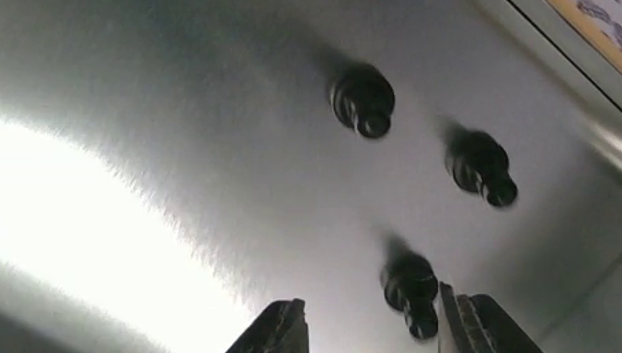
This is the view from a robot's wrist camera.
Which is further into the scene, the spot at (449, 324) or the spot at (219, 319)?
The spot at (219, 319)
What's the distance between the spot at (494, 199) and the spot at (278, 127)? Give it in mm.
57 millimetres
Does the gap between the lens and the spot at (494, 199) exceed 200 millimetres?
No
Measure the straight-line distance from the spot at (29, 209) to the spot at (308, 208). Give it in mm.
70 millimetres
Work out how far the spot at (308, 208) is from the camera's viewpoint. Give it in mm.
162 millimetres
